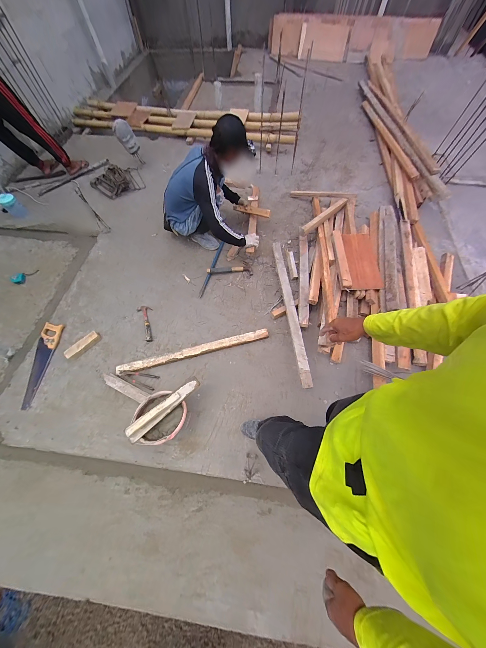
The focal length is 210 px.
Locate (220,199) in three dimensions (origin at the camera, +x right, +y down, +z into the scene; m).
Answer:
(-0.150, -0.829, 1.429)

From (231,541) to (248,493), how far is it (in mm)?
204

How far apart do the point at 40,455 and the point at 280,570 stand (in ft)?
4.38

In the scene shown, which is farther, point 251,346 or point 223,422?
point 251,346

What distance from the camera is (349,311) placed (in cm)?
143.2

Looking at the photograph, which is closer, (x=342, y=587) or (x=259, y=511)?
(x=342, y=587)

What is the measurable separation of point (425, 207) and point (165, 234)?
7.359 feet

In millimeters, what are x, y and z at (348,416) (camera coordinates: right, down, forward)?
(211, 186, 430)

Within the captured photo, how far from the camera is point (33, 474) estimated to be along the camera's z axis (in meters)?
1.13

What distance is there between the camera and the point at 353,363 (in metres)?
1.31

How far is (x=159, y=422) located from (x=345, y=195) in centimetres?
215.1

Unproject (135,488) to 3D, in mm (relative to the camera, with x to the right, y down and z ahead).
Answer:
(-544, 836, 1086)

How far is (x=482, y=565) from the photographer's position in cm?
13.1

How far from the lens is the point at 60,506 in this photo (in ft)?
3.55

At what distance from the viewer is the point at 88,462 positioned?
3.724 ft

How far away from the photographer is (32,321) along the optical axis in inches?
61.58

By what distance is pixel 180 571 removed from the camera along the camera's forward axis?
0.97 m

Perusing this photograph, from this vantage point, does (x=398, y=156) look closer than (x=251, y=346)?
No

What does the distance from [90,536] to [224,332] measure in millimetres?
1214

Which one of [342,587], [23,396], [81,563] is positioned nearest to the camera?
[342,587]

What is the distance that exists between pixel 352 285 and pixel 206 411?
3.851 feet

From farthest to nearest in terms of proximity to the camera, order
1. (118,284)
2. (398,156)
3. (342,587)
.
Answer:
(398,156)
(118,284)
(342,587)

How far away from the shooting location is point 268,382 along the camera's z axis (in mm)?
1276
